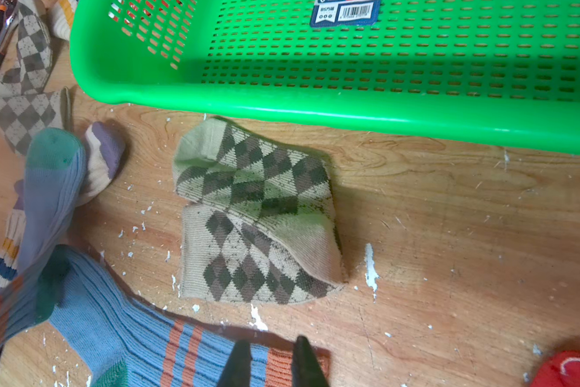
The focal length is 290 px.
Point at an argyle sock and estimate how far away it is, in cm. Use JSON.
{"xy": [286, 235], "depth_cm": 17.2}
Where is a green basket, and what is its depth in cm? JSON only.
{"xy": [533, 43], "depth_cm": 18.9}
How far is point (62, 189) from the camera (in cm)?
31.6
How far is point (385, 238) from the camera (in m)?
0.20
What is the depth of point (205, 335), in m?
0.23
